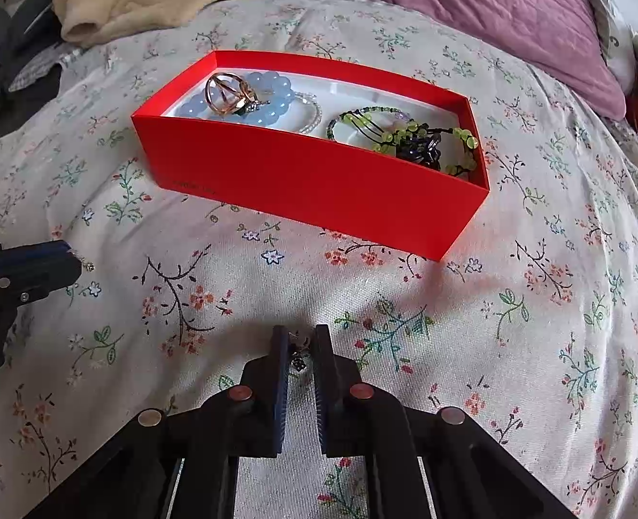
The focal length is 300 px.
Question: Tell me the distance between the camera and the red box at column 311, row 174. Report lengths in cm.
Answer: 13.0 centimetres

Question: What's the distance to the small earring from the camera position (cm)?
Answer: 11.9 centimetres

